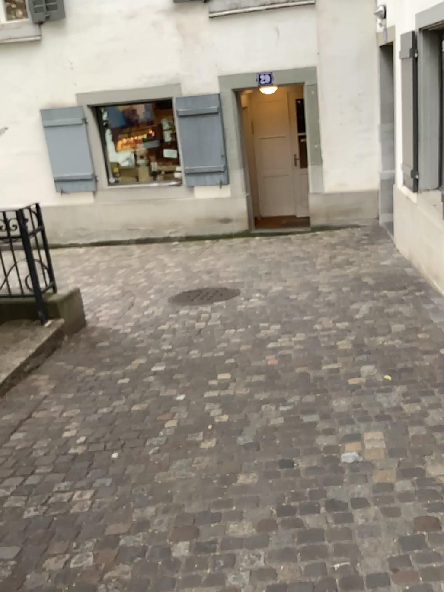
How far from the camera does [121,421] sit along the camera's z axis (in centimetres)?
394

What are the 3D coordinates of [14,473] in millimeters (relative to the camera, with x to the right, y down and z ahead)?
(-1031, 883, 3459)

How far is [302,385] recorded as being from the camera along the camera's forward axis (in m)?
4.06

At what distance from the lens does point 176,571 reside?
247 centimetres

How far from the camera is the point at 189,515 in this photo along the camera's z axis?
9.30 ft

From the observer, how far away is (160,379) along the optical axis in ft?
14.8

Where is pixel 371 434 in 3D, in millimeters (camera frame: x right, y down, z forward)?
(718, 669, 3303)

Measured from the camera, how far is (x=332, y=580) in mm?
2277

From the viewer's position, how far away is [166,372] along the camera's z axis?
4624 mm

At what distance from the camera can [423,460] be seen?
2.96m

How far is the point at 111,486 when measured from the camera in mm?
3186

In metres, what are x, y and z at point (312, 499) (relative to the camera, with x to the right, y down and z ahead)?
(0.37, 0.84, 2.81)
